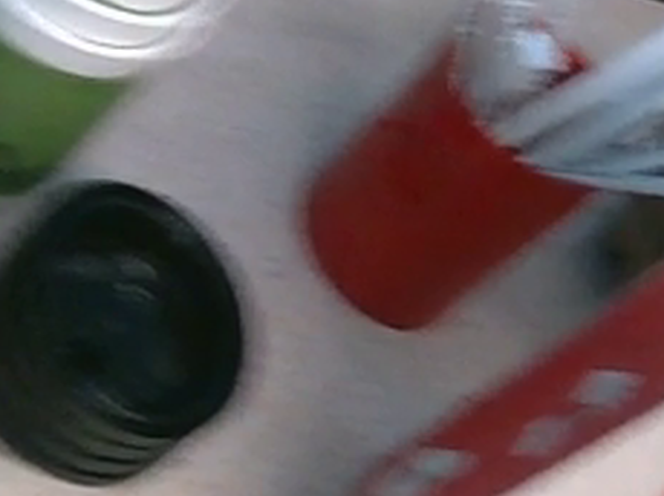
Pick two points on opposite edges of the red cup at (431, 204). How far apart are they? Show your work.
True span ≈ 7.9 cm
Edge pixels: (362, 132), (494, 270)
Span in the image = √((494 - 362)² + (270 - 132)²) = 191 px
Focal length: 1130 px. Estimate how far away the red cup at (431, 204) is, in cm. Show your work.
Distance = focal length · true span / span in the image = 1130 · 7.9 / 191 = 46.7 cm
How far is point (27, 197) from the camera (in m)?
0.435
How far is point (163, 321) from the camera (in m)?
0.384
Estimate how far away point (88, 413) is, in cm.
33.2
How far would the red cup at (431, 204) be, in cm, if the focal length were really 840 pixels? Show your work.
Distance = focal length · true span / span in the image = 840 · 7.9 / 191 = 34.7 cm
